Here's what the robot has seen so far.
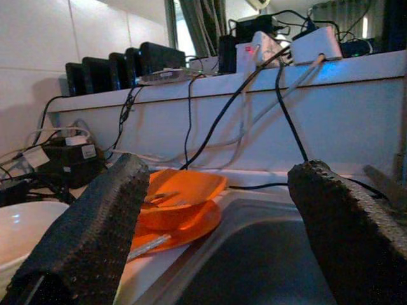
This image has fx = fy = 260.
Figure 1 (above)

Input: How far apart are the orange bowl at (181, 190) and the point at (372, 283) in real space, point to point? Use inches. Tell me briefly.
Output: I'd say 16.6 inches.
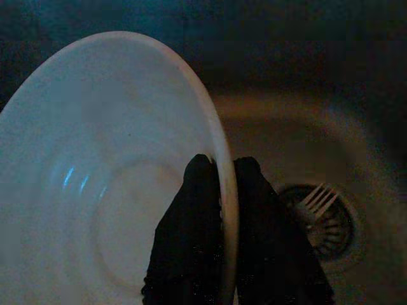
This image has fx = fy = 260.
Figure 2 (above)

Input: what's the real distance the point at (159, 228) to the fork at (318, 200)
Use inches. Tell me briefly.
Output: Straight line: 9.8 inches.
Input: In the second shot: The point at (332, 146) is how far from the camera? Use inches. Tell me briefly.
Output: About 11.7 inches from the camera.
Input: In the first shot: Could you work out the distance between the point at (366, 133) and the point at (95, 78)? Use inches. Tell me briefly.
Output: The distance is about 27.5 inches.
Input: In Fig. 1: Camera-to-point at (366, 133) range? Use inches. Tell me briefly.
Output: The camera is 15.8 inches from the point at (366, 133).
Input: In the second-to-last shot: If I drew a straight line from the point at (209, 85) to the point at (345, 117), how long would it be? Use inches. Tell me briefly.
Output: Around 9.8 inches, point to point.
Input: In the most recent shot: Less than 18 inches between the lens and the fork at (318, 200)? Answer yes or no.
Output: Yes
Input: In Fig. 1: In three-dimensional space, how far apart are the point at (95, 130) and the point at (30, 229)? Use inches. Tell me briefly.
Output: It comes to 17.4 inches.
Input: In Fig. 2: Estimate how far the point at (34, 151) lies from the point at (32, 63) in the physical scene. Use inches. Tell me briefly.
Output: 7.3 inches or so.
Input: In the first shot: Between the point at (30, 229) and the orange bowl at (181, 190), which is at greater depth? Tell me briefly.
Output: The orange bowl at (181, 190) is farther.
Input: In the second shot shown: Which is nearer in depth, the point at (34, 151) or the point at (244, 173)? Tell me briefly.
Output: That's the point at (244, 173).
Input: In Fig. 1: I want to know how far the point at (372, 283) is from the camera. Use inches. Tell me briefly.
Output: About 2.4 inches.
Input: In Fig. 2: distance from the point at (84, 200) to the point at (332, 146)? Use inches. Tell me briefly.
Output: Looks like 10.6 inches.
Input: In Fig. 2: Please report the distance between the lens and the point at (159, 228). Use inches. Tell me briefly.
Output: It's about 2.7 inches away.
